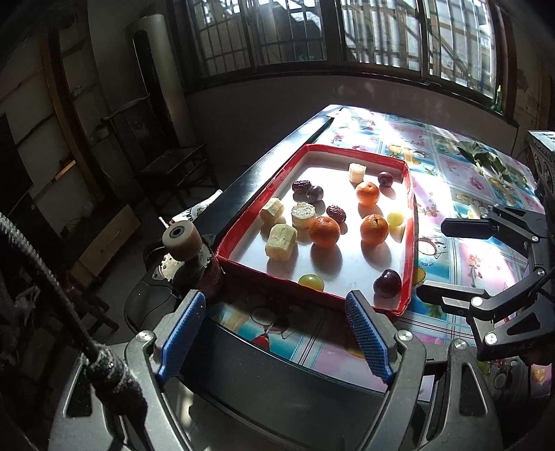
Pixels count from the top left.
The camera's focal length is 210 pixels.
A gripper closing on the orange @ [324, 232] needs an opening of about 1.4 in.
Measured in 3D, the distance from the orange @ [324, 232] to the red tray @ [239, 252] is 4.2 in.
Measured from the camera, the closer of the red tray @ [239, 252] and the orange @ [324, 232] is the orange.
